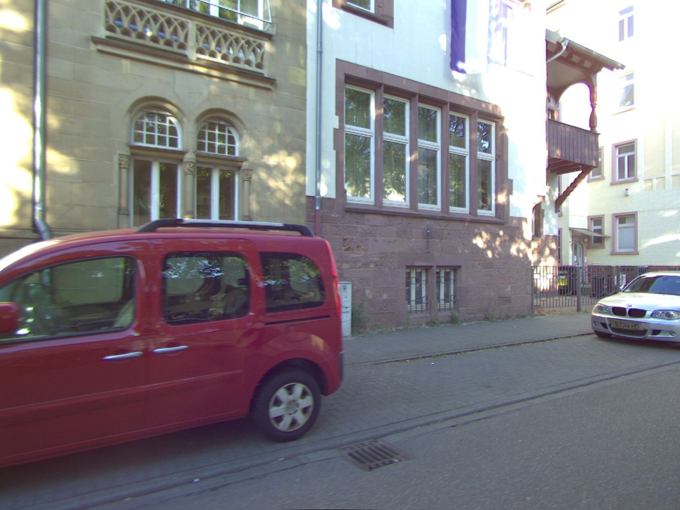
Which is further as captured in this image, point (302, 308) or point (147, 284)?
point (302, 308)

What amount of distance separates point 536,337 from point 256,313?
274 inches

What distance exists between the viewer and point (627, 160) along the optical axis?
2393cm

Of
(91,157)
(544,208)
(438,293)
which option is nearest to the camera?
(91,157)

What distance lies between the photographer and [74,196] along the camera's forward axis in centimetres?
605

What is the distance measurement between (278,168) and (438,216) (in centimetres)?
404

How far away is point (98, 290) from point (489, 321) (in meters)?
8.89

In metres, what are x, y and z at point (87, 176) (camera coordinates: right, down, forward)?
(-3.74, -1.11, 6.14)

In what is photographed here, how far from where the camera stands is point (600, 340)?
8447 mm

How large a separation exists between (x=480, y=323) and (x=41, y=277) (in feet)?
28.7

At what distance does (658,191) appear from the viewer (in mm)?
22964

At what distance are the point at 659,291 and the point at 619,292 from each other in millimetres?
727

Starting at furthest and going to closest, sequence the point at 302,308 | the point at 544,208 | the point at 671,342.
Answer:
1. the point at 544,208
2. the point at 671,342
3. the point at 302,308

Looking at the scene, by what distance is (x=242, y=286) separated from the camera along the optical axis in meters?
3.41

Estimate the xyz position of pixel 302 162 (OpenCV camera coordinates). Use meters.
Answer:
(-0.71, -1.70, 7.99)

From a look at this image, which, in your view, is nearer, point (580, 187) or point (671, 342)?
point (671, 342)

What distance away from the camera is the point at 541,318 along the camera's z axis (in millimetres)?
10686

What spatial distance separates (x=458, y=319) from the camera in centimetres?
1001

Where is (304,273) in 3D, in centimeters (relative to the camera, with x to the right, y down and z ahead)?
(-33, 16, 382)

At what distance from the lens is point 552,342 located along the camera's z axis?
8.30 meters

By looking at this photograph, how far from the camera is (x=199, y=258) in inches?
132

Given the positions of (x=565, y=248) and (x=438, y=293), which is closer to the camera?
(x=438, y=293)

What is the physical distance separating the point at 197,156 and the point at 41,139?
2.16 m
